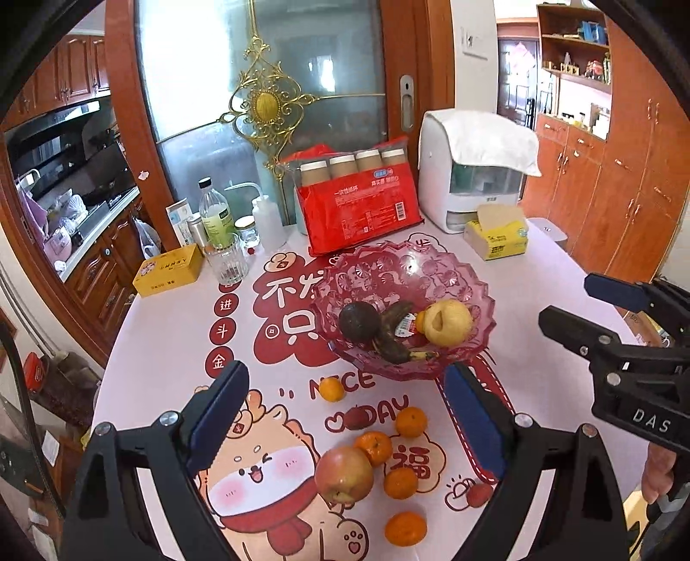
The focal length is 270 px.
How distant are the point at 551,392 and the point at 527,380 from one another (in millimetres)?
51

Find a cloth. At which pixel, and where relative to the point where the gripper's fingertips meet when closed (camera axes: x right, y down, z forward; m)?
(492, 142), offset (0.320, -0.356, 0.305)

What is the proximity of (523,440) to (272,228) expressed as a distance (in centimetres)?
60.2

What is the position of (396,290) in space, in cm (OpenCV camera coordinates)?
(9.6, -0.4, 47.4)

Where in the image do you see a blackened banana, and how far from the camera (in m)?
[390,341], 0.352 m

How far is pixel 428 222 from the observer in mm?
649

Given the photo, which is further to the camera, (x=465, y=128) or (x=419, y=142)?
(x=419, y=142)

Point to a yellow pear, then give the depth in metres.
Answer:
(446,323), 0.329 metres

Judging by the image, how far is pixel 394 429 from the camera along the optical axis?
0.305 metres

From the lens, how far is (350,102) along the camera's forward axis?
533 mm

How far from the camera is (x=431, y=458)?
0.884 feet

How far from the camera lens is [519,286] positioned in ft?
1.521

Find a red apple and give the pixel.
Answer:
(344, 474)

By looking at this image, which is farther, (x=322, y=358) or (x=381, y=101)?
(x=381, y=101)

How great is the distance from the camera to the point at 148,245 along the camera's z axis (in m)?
1.449

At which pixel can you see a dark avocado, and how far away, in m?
[359, 322], 0.346 m

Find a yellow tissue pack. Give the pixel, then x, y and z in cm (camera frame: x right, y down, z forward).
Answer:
(500, 237), at (34.5, -12.0, 50.0)

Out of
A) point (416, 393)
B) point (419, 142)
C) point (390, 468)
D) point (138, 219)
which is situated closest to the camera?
point (390, 468)

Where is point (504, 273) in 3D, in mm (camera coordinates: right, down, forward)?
(347, -42, 494)

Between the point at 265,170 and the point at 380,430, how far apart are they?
0.640 metres

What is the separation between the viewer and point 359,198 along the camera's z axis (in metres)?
0.530

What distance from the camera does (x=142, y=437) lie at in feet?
0.180

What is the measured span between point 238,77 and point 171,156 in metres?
0.265
